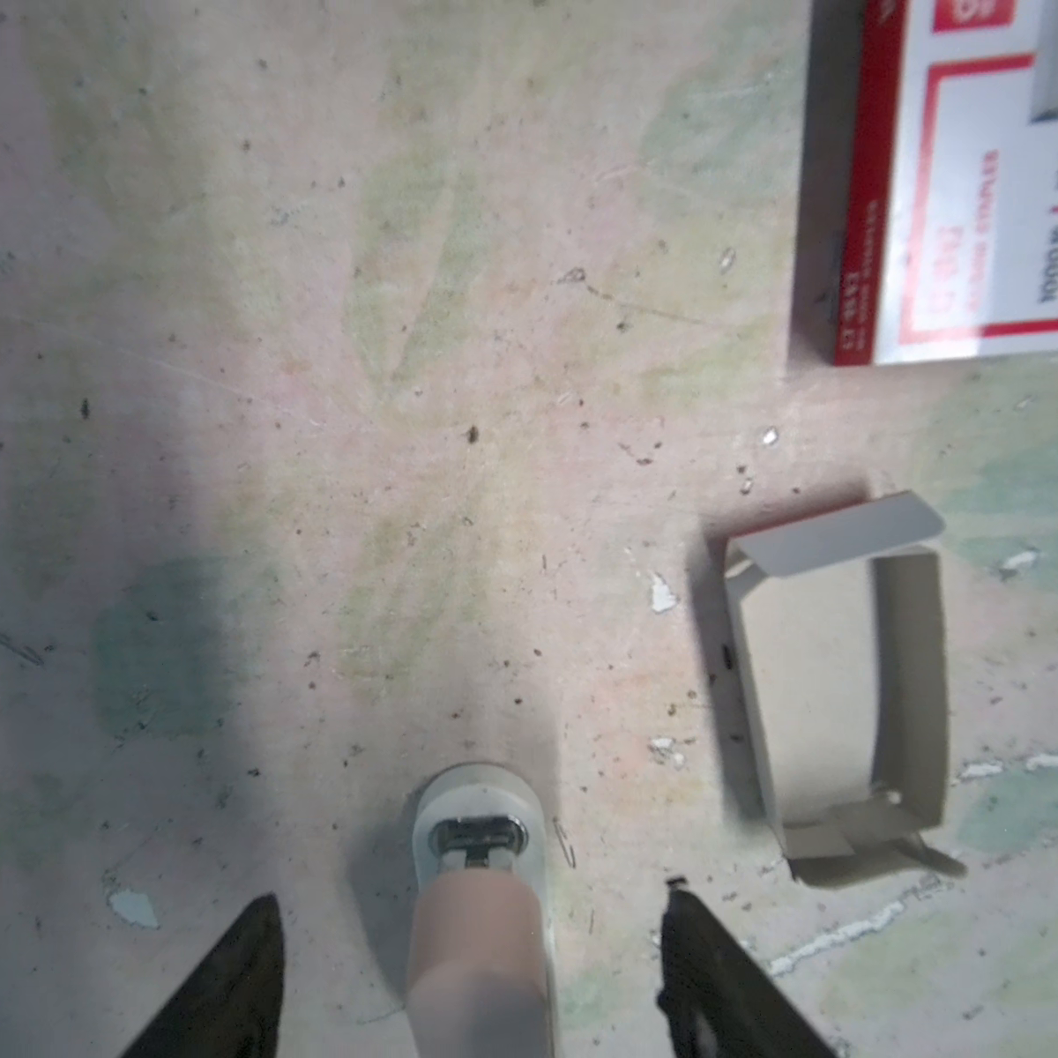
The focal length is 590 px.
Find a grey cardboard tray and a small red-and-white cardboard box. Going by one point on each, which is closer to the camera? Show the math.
Grey cardboard tray: at (835, 597), depth ≈ 11.0 cm
Small red-and-white cardboard box: at (999, 85), depth ≈ 7.7 cm
Depths: 7.7 < 11.0
Closer: small red-and-white cardboard box
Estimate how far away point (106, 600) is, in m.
0.118
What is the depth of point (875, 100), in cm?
8.3
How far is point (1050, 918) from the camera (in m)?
0.129
